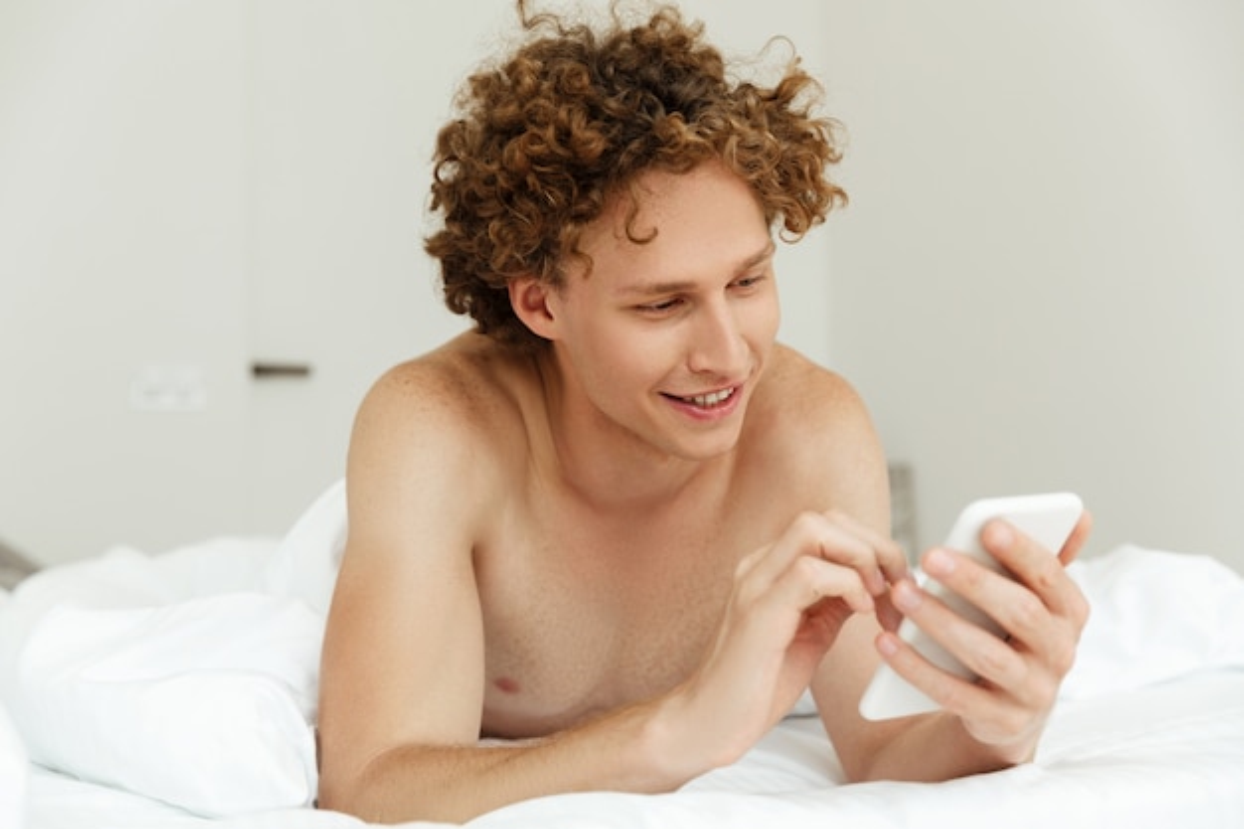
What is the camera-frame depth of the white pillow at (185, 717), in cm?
134.5
